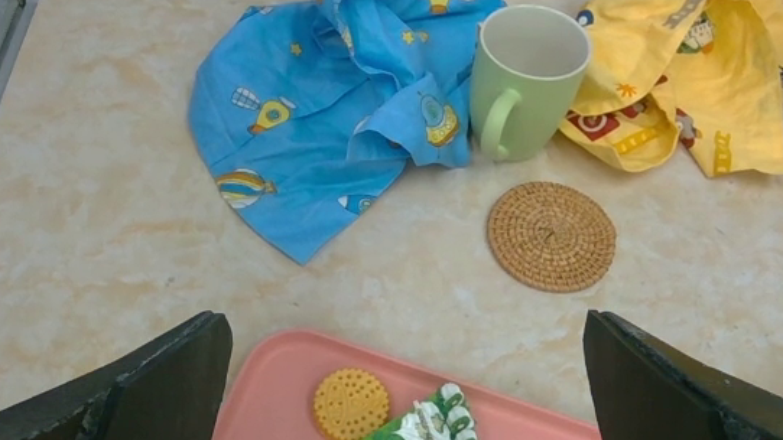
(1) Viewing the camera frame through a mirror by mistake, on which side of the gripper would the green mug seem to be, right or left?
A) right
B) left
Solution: B)
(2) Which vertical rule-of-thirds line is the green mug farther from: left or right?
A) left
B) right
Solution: A)
